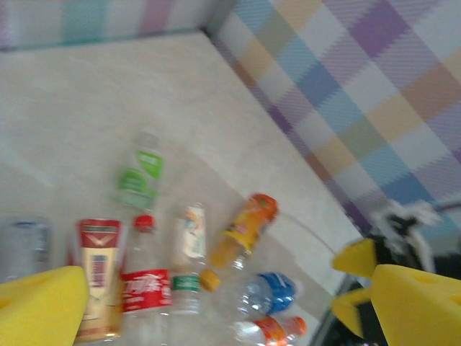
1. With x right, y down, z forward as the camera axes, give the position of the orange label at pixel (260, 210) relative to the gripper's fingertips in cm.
(6.0, 3.0, 41.2)
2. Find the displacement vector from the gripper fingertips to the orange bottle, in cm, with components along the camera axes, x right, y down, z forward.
(2.3, 6.7, 36.4)
